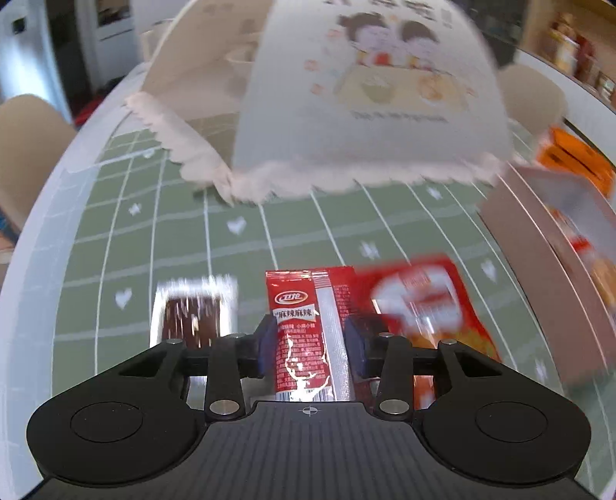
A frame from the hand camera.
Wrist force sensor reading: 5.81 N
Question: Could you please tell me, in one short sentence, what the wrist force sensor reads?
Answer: The wrist force sensor reads 5.81 N.

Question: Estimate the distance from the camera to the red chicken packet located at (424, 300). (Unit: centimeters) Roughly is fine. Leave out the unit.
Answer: 17

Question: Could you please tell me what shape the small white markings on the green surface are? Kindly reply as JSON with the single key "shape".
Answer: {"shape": "heart"}

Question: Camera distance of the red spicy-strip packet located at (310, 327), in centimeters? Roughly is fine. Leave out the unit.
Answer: 15

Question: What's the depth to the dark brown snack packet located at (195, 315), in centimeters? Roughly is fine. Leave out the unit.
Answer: 18

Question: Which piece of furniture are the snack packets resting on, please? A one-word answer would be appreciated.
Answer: Table

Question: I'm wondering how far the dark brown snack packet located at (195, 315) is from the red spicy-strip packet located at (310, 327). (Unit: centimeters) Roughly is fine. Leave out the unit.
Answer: 8

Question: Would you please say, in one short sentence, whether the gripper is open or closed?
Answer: The gripper is open.

